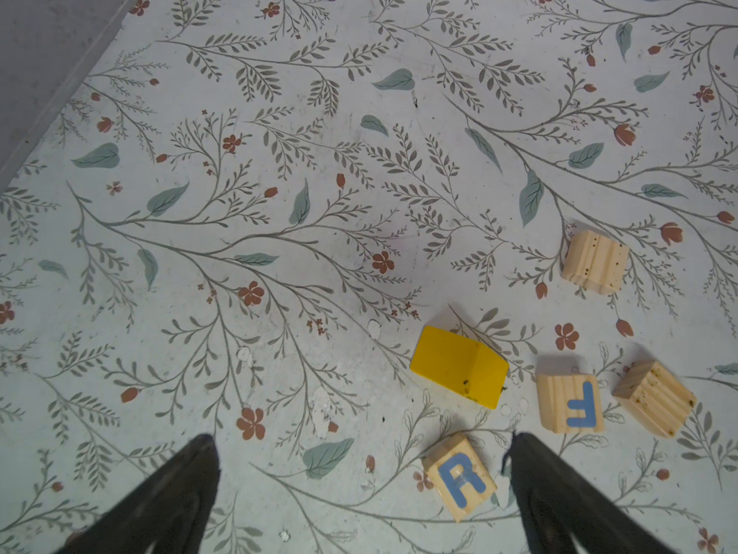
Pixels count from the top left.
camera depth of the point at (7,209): 8.6 inches
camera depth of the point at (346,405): 7.7 inches
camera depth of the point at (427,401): 7.8 inches
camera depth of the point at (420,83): 9.4 inches
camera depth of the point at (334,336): 8.0 inches
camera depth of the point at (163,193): 8.7 inches
